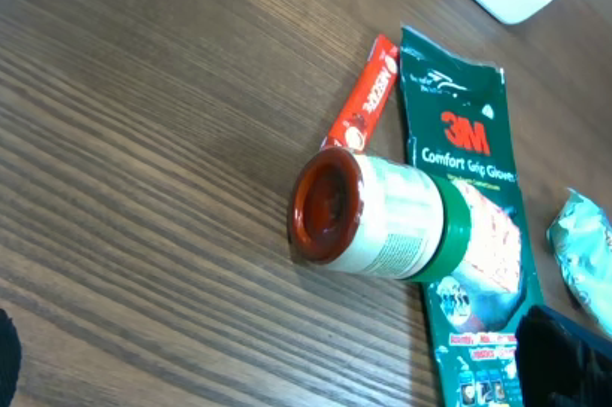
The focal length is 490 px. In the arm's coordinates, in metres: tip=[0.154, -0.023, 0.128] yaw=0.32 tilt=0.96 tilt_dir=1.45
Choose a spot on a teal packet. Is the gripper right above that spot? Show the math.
Teal packet: at (453, 87)
Spot straight below the gripper: (90, 343)
Offset right in the image ≈ 0.256 m
Offset up in the image ≈ 0.204 m
Image right, in the arm's axes = (cos(yaw), sin(yaw)) = (cos(0.32), sin(0.32)) = (0.949, 0.315)
Image up, in the arm's axes = (-sin(yaw), cos(yaw)) = (-0.315, 0.949)
Move = offset right * image right + offset up * image up = 0.256 * (0.949, 0.315) + 0.204 * (-0.315, 0.949) = (0.179, 0.274) m
New position = tip + move = (0.154, -0.023) + (0.179, 0.274) = (0.333, 0.251) m
Length of the move = sqrt(0.179^2 + 0.274^2) = 0.327 m
Lined up (within 0.02 m)? 0.327 >= 0.02, so no
